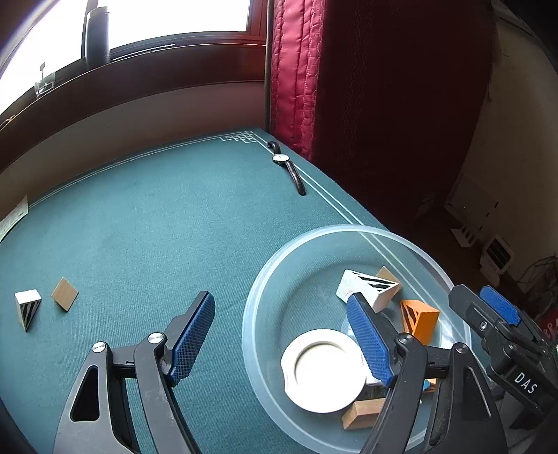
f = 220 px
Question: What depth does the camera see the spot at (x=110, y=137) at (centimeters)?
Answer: 35.0 centimeters

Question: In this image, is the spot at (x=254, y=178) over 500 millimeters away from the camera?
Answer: nope

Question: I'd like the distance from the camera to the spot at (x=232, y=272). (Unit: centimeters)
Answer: 21.2 centimeters

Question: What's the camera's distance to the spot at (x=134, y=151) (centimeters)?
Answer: 40.6 centimeters

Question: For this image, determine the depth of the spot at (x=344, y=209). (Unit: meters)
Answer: 0.303 meters

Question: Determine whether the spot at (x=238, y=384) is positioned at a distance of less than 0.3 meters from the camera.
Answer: yep

